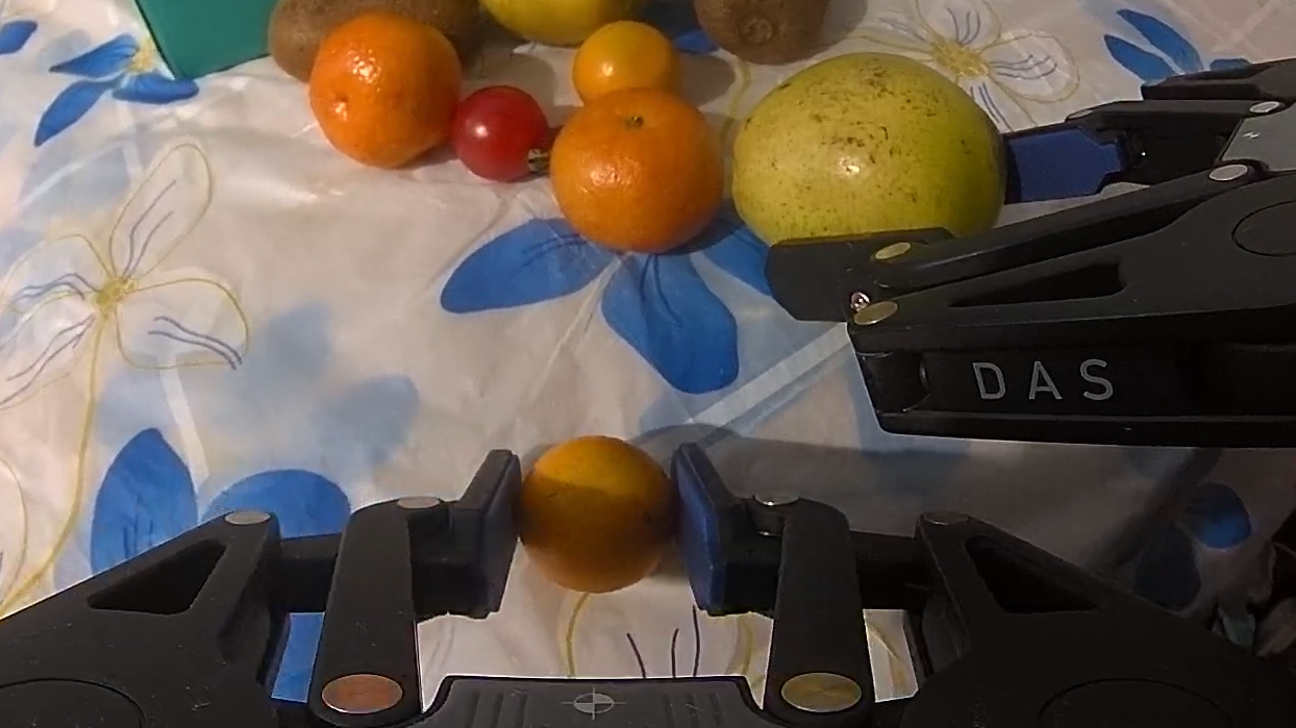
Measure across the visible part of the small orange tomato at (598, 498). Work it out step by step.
True size ~ 2.9 cm
Opposite edges: (598, 435), (598, 593)
Apparent size = 593 - 435 = 158 px
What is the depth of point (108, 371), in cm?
19.0
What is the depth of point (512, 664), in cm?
14.4
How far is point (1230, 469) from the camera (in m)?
0.150
